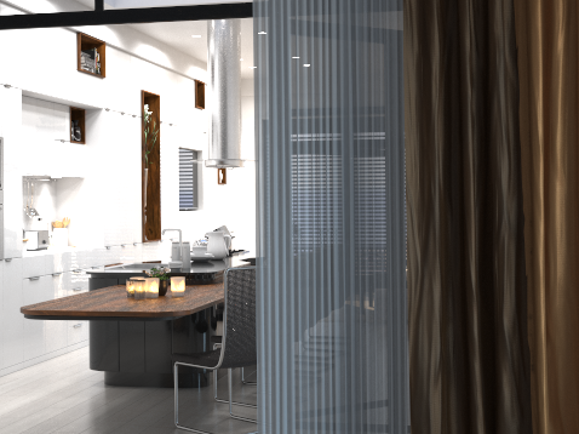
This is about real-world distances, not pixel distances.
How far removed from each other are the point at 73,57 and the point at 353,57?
6999mm

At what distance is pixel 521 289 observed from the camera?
3.54 m

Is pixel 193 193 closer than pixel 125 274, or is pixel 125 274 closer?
pixel 125 274

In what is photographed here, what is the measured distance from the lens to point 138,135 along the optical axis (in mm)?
12171

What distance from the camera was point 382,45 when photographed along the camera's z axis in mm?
3652

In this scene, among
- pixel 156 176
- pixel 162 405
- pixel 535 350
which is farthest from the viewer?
pixel 156 176

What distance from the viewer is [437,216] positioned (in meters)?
3.51

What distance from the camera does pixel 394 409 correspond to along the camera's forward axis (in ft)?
12.0

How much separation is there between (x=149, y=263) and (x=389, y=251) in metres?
5.65

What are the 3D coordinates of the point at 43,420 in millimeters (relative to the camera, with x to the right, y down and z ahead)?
(-1604, 1318, 6951)

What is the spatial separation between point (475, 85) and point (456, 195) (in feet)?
1.22

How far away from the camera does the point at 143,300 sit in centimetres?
676

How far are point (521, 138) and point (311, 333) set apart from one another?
967 millimetres

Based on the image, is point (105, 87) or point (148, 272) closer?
point (148, 272)

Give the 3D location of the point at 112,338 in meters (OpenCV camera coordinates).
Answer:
(-1.34, 0.92, 8.08)

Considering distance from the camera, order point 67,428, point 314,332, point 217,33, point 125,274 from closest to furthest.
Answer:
1. point 314,332
2. point 67,428
3. point 125,274
4. point 217,33

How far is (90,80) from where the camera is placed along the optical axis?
10.7m

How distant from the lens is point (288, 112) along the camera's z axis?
3.72 meters

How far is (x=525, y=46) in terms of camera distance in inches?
140

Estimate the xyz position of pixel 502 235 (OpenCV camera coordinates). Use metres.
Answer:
(0.69, 0.06, 3.52)

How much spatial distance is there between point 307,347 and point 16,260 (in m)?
5.77

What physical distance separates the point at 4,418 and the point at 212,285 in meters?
1.79

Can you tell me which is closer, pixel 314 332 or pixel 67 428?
pixel 314 332
